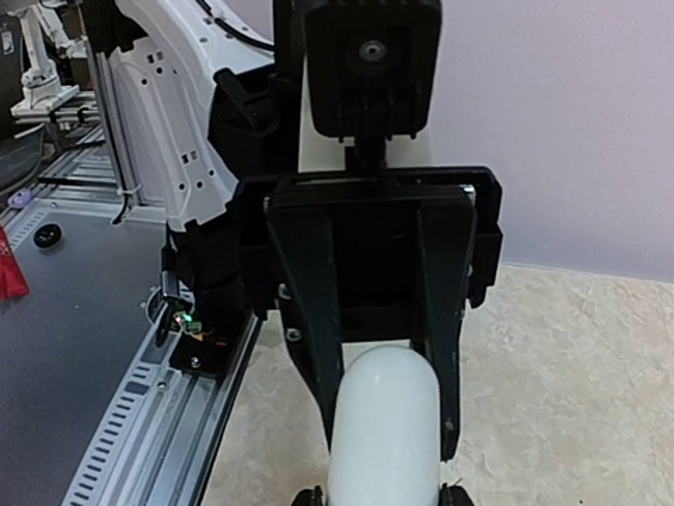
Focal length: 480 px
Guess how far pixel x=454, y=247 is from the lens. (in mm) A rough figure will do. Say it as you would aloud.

One hundred forty-six millimetres.

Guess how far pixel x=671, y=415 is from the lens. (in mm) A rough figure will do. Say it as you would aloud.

Four hundred thirty-nine millimetres.

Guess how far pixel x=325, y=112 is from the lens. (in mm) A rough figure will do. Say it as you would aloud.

One hundred thirty-six millimetres.

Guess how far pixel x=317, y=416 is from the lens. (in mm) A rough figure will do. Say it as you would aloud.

Four hundred sixty-eight millimetres.

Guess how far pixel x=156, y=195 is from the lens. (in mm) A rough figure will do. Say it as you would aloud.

Seven hundred fifty-seven millimetres.

